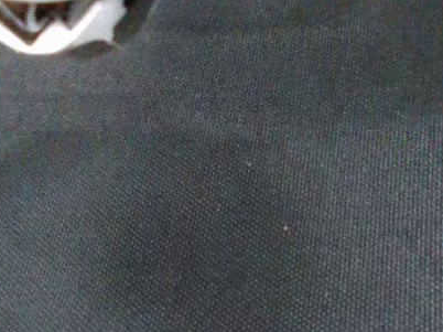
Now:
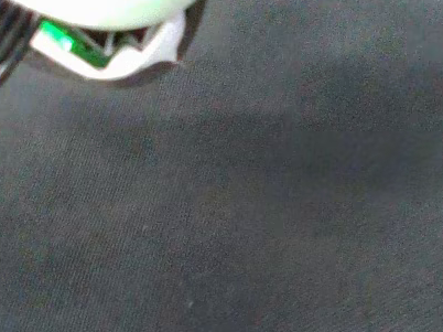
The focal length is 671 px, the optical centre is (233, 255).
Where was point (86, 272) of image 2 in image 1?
[140, 141]
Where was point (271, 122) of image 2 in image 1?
out of view
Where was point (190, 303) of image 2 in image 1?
[248, 163]
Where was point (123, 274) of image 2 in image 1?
[178, 139]
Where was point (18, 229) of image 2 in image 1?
[69, 104]
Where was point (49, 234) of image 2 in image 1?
[100, 106]
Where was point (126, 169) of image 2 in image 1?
[174, 35]
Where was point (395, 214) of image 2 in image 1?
out of view
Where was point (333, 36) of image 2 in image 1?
out of view
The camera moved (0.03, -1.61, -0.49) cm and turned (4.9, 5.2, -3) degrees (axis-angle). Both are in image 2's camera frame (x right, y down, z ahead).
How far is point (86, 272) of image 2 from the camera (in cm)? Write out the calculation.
Same point in image 1: (140, 141)
Lens distortion: small
Corrected for the turn = (140, 141) rotated by (-4.9, -5.2, 3) degrees = (83, 192)
Shift in y = 192 − 272 = -80 px
Pixels from centre = 192 − 255 = -63 px
Depth = (focal length × move down − pixels from centre × move ahead) ÷ shift = (671 × (-1.61) − (-63) × (-0.49)) ÷ (-80) = (-1080.31 − 30.87) ÷ (-80) = -1111.18 ÷ (-80) = 13.9 cm
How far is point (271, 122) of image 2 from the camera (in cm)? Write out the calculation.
Same point in image 1: out of view, so can't triangulate
Depth by eye ≈ 15.4 cm
